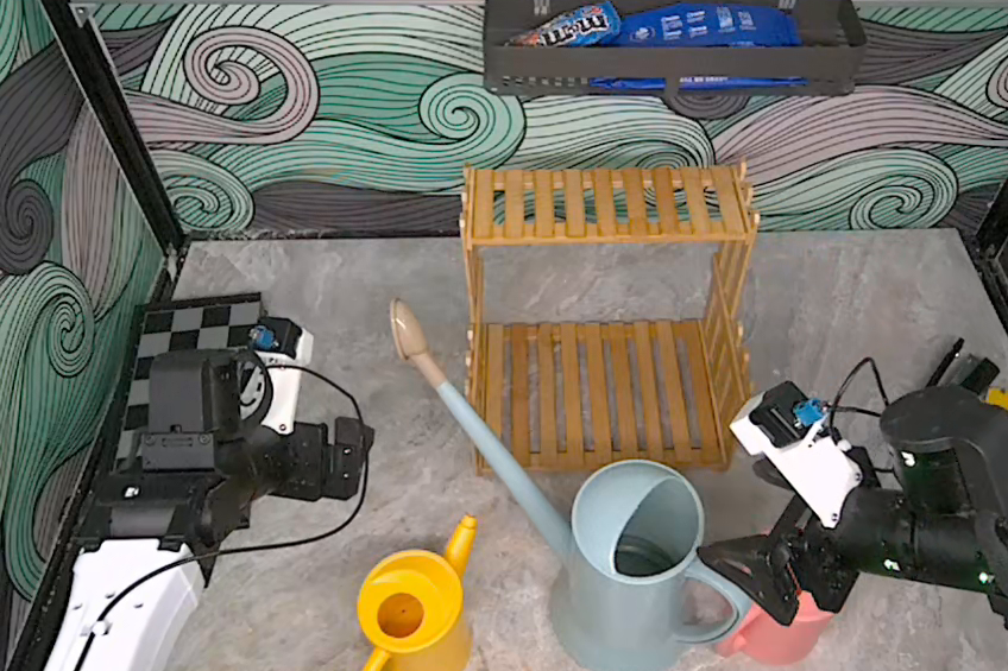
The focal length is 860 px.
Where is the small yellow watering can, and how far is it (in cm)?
(415, 630), 75.9 cm
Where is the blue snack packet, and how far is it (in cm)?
(773, 25), 94.0 cm
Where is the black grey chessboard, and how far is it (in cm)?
(222, 324), 108.8 cm
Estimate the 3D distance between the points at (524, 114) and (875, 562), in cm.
75.5
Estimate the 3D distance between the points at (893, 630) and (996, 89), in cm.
68.0
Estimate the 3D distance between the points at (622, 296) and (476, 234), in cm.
36.4
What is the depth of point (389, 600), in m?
0.779
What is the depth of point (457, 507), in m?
0.971
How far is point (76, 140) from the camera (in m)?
1.045
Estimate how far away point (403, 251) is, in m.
1.222
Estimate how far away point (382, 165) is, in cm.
121.5
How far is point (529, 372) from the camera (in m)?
1.075
